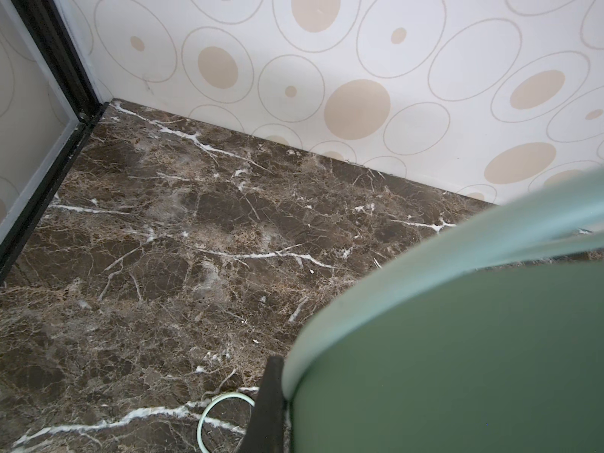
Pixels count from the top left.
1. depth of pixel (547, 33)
31.9 centimeters
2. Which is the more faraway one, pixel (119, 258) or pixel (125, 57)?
pixel (125, 57)
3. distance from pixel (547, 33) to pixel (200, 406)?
57.5 centimeters
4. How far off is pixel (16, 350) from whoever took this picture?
24.7 centimeters
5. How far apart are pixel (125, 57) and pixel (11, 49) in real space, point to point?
12.1 centimeters
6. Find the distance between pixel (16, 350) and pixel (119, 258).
12.1 centimeters
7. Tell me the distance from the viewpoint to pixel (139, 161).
37.2 centimeters
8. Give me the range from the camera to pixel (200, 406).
27.5 centimeters
